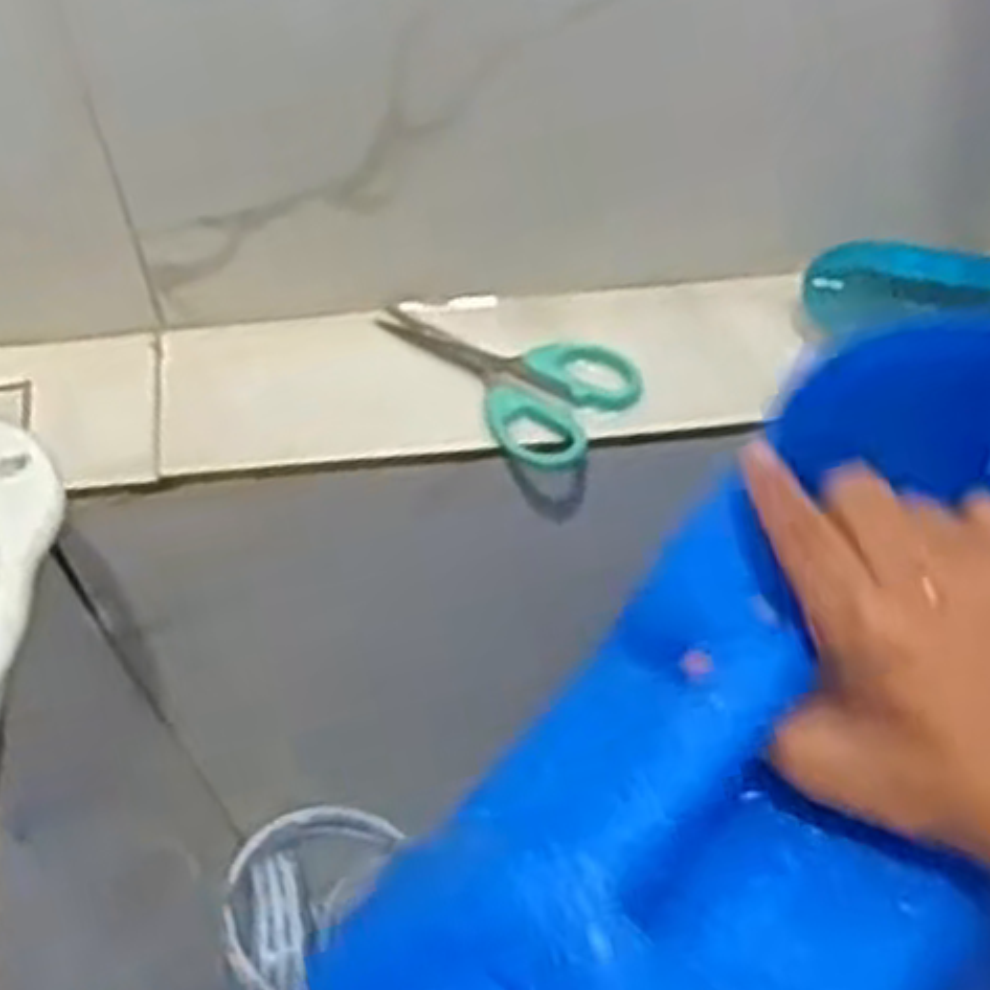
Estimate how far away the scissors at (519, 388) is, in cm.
70.2
